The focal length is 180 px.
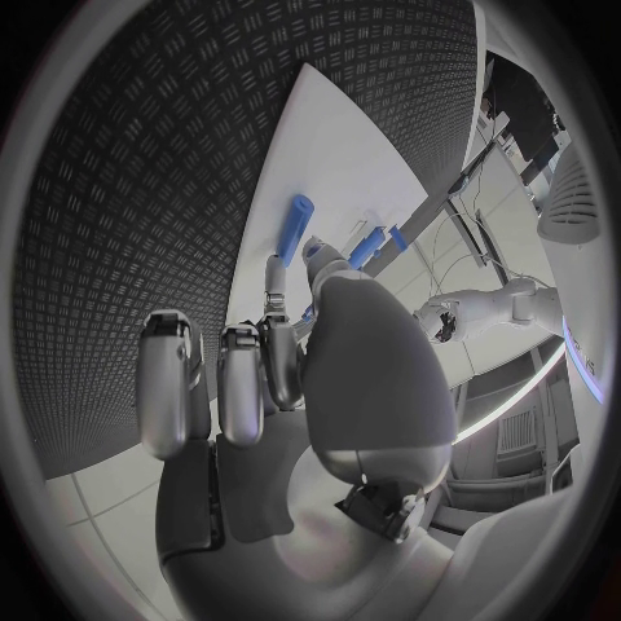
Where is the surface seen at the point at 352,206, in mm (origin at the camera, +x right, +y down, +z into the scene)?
(46, -82, 157)

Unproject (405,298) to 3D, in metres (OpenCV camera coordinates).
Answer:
(0.954, -0.092, 1.513)

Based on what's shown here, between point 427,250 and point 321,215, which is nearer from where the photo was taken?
point 321,215

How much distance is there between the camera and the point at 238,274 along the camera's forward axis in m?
0.132

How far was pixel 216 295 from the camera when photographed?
0.467 ft

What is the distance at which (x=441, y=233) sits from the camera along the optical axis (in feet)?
3.798

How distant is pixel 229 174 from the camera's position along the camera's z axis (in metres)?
0.070

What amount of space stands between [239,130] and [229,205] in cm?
3.5

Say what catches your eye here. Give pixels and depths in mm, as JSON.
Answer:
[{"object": "white board", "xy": [324, 136], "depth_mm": 77}, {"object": "bar", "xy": [294, 229], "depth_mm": 109}]

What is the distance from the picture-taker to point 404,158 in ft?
0.460

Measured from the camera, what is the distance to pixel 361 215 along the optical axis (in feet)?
0.602

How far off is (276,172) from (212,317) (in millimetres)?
134

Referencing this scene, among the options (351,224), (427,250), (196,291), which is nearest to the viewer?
(196,291)

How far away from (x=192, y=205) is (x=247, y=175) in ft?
0.101

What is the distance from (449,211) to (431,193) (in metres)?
0.628

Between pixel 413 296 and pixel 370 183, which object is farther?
pixel 413 296

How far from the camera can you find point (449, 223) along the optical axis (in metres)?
1.091

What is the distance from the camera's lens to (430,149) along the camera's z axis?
146mm
